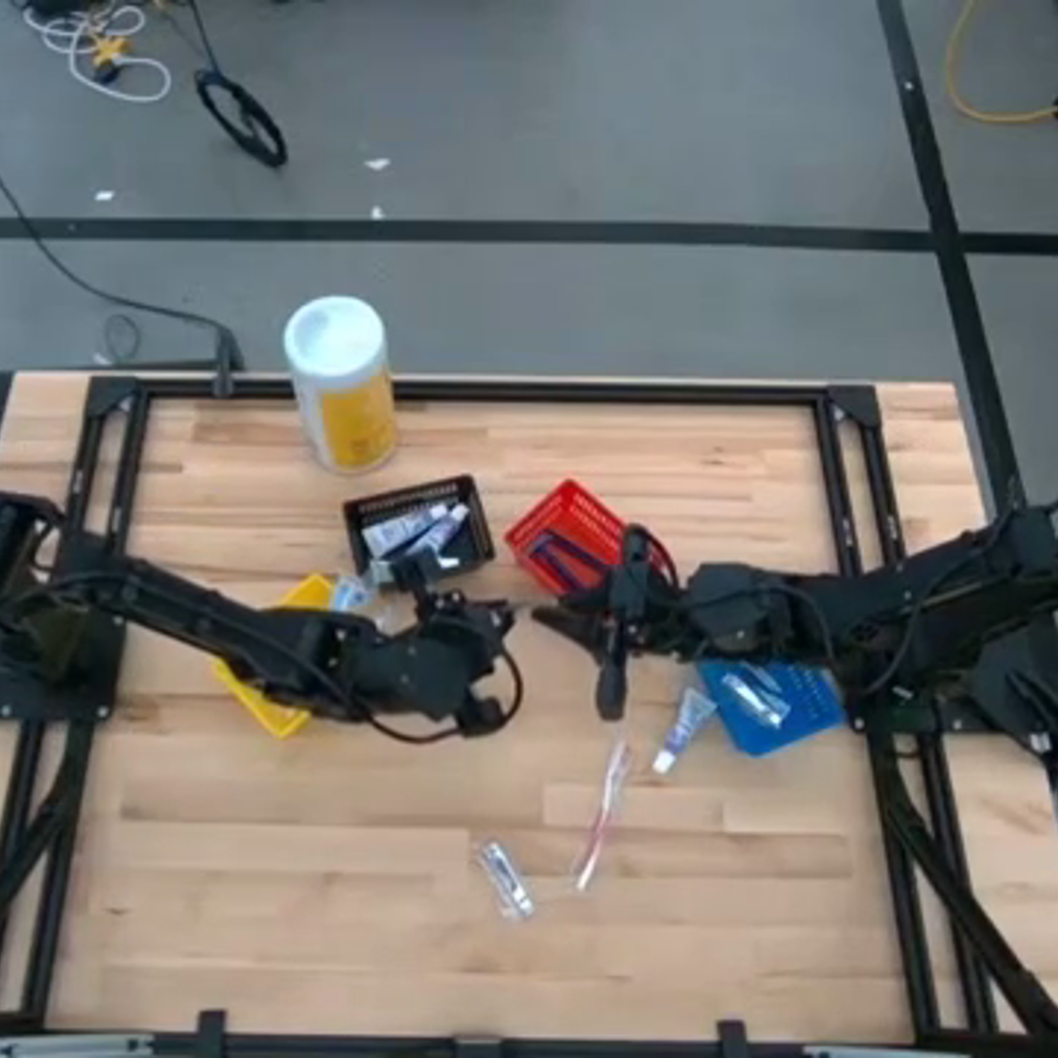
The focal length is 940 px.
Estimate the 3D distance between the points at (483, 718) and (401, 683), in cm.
15.4
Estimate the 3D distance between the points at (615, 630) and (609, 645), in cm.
1.9
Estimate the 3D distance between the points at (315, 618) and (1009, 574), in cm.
53.6
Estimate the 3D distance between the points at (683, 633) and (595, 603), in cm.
9.6
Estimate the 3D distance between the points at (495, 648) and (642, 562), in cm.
14.6
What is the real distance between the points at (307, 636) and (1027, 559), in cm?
54.8
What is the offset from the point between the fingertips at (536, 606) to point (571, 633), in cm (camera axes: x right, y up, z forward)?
3.2, -2.4, -1.3
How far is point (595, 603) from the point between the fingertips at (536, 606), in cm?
5.6
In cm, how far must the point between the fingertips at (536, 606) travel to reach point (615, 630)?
8.1
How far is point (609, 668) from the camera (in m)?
0.817
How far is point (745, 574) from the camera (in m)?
0.757
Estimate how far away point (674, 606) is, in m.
0.836
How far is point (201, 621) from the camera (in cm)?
71.6
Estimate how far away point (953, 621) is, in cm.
86.8
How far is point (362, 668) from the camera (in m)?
0.744
